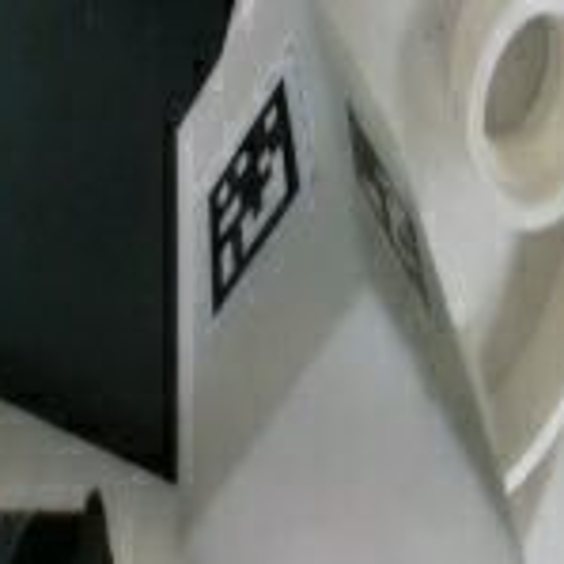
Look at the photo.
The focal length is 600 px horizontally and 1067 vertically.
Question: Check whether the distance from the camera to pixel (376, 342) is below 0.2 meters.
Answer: Yes.

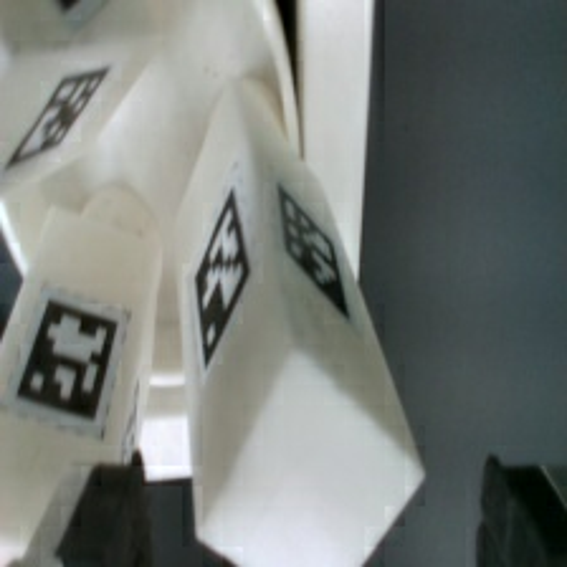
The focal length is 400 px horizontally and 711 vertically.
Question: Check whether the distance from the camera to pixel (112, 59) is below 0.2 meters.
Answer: Yes.

